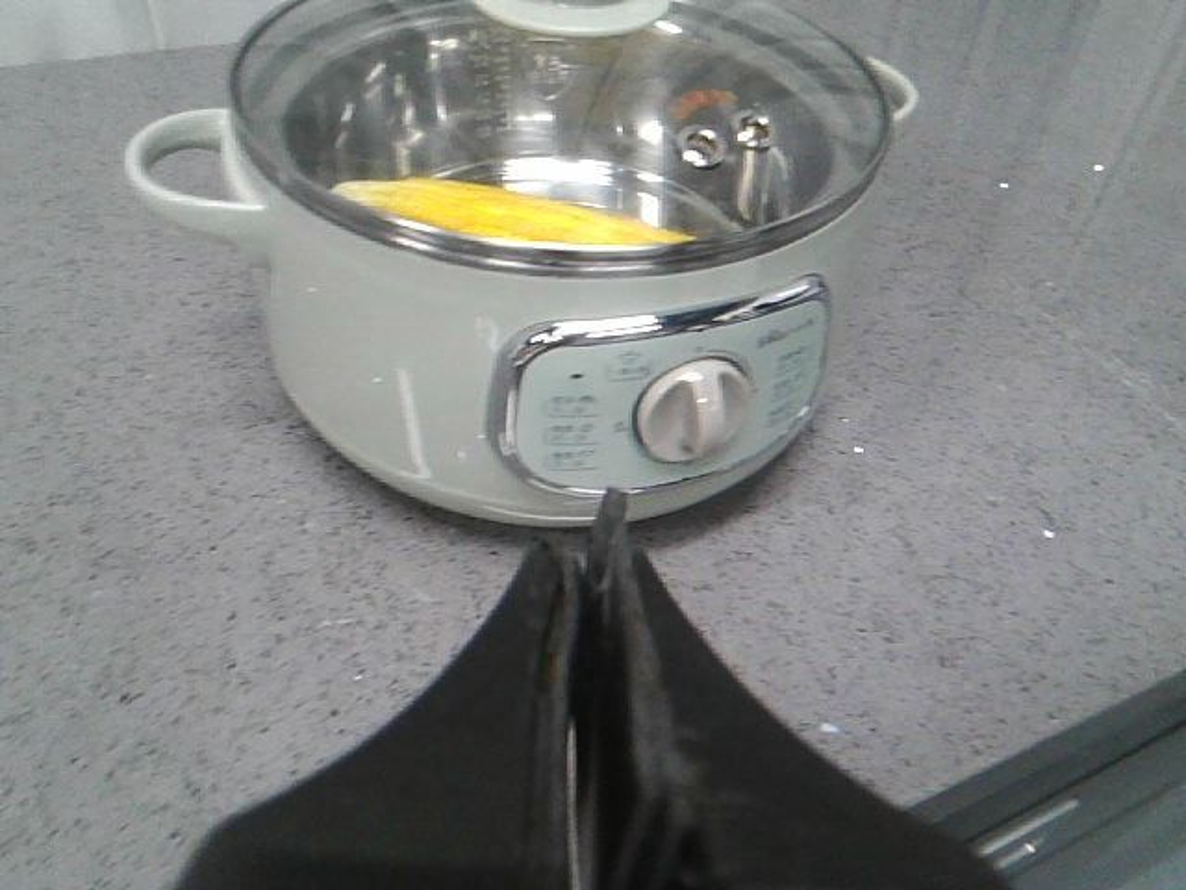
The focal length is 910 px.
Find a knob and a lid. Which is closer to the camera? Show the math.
Knob: pixel (690, 416), depth ≈ 28.1 cm
Lid: pixel (653, 134), depth ≈ 43.3 cm
Compare the depths: 28.1 < 43.3
Closer: knob
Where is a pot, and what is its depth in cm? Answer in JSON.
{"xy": [504, 379], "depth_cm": 27.5}
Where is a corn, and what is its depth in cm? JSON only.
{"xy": [471, 208], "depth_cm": 35.1}
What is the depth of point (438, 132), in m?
0.42
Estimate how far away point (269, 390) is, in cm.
40.6
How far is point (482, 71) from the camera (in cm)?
41.6
